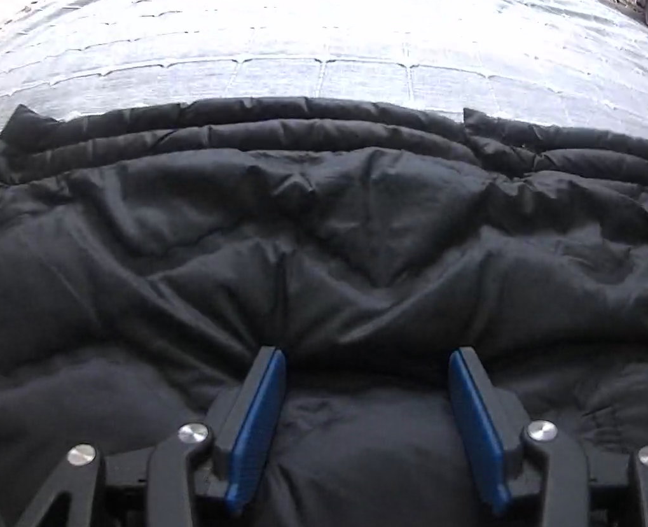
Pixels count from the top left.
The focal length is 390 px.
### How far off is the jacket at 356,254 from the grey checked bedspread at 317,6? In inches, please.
15 in

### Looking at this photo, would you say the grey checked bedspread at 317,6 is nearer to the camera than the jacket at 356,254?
no

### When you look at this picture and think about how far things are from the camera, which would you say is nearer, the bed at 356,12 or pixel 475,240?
pixel 475,240

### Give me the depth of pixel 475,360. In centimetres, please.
10 cm

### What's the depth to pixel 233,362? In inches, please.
5 in

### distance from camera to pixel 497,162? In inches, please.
7 in

